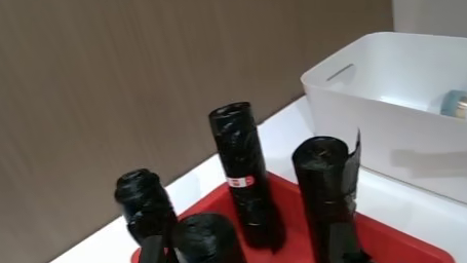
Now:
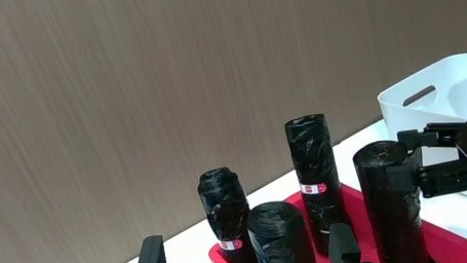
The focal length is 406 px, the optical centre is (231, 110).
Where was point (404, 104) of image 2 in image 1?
[326, 82]
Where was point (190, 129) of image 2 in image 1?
[103, 119]
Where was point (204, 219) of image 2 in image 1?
[124, 213]
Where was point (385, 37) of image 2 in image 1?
[305, 14]
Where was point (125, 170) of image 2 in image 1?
[29, 169]
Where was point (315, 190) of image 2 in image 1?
[243, 183]
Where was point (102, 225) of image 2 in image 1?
[4, 234]
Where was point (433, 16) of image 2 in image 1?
out of view
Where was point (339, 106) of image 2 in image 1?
[261, 86]
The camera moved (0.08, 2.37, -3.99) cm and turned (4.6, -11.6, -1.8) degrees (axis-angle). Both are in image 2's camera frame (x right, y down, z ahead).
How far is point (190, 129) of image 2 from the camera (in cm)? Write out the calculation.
In image 1: (103, 119)
Lens distortion: small
With the camera's turn undone = (103, 119) rotated by (-4.6, 11.6, 1.8) degrees = (188, 148)
Disparity in y = 148 - 129 = 19 px
Pixels from centre = 148 - 110 = 38 px
Depth = (focal length * move down - pixels from centre * move ahead) / disparity = (406 * 2.37 - 38 * (-3.99)) / 19 = (962.22 - (-151.62)) / 19 = 1113.84 / 19 = 58.6 cm
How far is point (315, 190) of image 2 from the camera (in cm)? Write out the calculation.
In image 1: (243, 183)
Lens distortion: small
With the camera's turn undone = (243, 183) rotated by (-4.6, 11.6, 1.8) degrees = (325, 221)
Disparity in y = 221 - 190 = 31 px
Pixels from centre = 221 - 110 = 111 px
Depth = (focal length * move down - pixels from centre * move ahead) / disparity = (406 * 2.37 - 111 * (-3.99)) / 31 = (962.22 - (-442.89)) / 31 = 1405.11 / 31 = 45.3 cm
